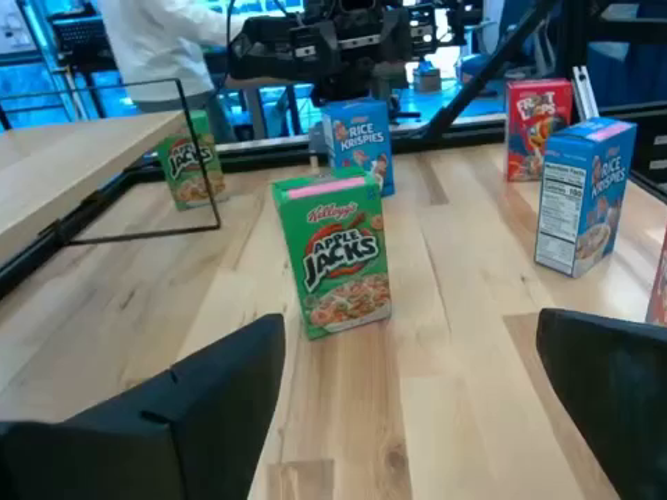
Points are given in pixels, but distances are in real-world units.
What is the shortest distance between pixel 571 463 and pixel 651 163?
69.5 centimetres

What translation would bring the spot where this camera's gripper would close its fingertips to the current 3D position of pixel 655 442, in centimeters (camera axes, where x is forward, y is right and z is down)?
(-4.3, 3.1, 1.0)

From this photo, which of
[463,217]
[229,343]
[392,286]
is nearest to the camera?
[229,343]

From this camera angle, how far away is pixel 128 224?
639mm

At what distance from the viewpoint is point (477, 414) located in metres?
0.28

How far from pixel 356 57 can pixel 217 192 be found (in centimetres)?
26.9

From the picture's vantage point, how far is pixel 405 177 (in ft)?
2.15

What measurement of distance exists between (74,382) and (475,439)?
30.6 centimetres

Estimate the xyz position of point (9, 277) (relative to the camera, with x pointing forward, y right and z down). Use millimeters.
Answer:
(522, -358, 30)

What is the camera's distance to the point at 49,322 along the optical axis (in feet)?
1.46

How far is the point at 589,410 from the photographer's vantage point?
0.269ft

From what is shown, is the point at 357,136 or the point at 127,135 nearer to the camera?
the point at 127,135

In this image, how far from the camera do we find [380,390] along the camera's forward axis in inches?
12.15

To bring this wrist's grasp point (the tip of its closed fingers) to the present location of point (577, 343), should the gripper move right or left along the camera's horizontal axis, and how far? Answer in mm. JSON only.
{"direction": "right", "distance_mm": 29}

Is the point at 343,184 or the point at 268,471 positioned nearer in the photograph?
the point at 268,471

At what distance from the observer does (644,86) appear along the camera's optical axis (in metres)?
1.55

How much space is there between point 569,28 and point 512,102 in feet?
0.77

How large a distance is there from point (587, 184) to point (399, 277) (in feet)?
0.59

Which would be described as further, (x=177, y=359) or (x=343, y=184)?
(x=177, y=359)

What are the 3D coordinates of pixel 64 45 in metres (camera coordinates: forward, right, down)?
(3.509, -2.003, -1.534)

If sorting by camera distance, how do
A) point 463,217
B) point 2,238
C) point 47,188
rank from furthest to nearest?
point 463,217
point 47,188
point 2,238

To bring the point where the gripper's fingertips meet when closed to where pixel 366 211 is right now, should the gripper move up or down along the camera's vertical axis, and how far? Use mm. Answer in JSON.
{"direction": "up", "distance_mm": 47}

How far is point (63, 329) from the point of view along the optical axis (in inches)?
17.04

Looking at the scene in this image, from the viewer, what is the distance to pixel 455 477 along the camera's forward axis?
0.800 feet

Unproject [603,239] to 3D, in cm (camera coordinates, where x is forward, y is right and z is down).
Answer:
(38.8, 24.5, -1.0)

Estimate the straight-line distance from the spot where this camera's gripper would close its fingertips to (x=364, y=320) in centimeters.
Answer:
26.4

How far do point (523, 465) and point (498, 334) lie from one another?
11.4 cm
